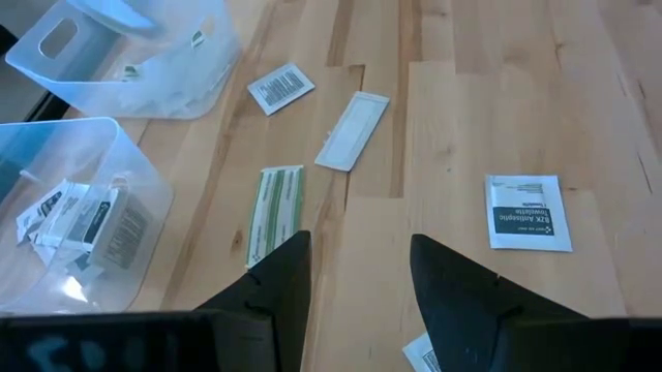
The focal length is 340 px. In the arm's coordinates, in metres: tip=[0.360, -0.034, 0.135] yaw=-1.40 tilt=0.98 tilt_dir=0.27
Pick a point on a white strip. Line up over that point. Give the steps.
White strip: at (352, 128)
Where the gripper would land: (380, 334)
Gap right in the picture ≈ -0.012 m
Gap up in the picture ≈ 0.172 m
Picture right, in the arm's axes = (cos(yaw), sin(yaw)) = (cos(-1.40), sin(-1.40)) = (0.170, -0.985)
Picture up, in the arm's axes = (-sin(yaw), cos(yaw)) = (0.985, 0.170)
Move = gap right × picture right + gap up × picture up = -0.012 × (0.170, -0.985) + 0.172 × (0.985, 0.170) = (0.167, 0.041) m
Goal = tip + move = (0.360, -0.034) + (0.167, 0.041) = (0.527, 0.007) m
Length of the move = √(0.167² + 0.041²) = 0.172 m
Lined up already (within 0.02 m)? 0.172 ≥ 0.02, so no
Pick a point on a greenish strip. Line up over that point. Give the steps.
Greenish strip: at (274, 211)
Where the gripper would land: (380, 334)
Gap right in the picture ≈ -0.078 m
Gap up in the picture ≈ 0.096 m
Picture right, in the arm's axes = (cos(yaw), sin(yaw)) = (cos(-1.40), sin(-1.40)) = (0.170, -0.985)
Picture up, in the arm's axes = (-sin(yaw), cos(yaw)) = (0.985, 0.170)
Move = gap right × picture right + gap up × picture up = -0.078 × (0.170, -0.985) + 0.096 × (0.985, 0.170) = (0.081, 0.093) m
Goal = tip + move = (0.360, -0.034) + (0.081, 0.093) = (0.441, 0.059) m
Length of the move = √(0.081² + 0.093²) = 0.123 m
Lined up already (within 0.02 m)? 0.123 ≥ 0.02, so no
